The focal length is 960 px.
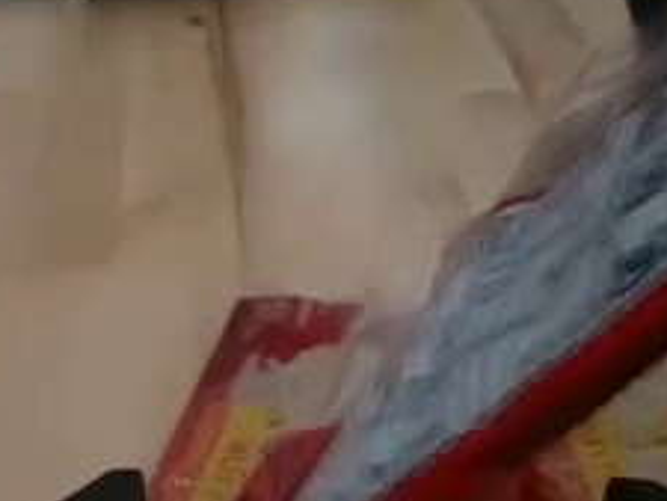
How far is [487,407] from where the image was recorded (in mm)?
98

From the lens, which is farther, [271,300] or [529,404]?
[271,300]

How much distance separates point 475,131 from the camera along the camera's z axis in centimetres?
42.2

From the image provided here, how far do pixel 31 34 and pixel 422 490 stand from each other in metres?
0.460

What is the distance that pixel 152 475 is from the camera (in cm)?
26.6

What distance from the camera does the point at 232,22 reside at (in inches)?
20.15

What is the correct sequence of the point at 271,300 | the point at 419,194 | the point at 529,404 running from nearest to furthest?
the point at 529,404 → the point at 271,300 → the point at 419,194

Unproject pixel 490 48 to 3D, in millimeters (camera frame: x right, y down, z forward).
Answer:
(76, -96, 482)

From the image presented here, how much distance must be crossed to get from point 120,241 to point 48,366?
6.9 cm

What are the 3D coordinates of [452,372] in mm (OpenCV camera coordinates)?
(14, 15, 113)

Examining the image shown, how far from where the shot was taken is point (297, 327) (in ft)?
1.003

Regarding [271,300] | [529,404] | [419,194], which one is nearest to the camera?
[529,404]

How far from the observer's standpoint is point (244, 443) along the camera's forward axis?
0.269 m

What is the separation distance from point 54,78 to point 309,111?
0.129 m

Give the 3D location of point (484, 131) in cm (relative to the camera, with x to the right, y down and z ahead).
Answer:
(6.4, -5.0, 42.2)

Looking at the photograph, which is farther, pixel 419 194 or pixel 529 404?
pixel 419 194

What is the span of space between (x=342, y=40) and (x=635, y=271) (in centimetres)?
41.8

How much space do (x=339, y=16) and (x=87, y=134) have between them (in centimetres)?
15.9

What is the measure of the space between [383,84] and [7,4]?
22.8 centimetres

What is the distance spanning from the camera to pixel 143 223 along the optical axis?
371mm

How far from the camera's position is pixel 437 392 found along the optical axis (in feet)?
0.374

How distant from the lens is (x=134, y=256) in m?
0.355

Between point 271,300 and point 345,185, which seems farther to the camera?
point 345,185
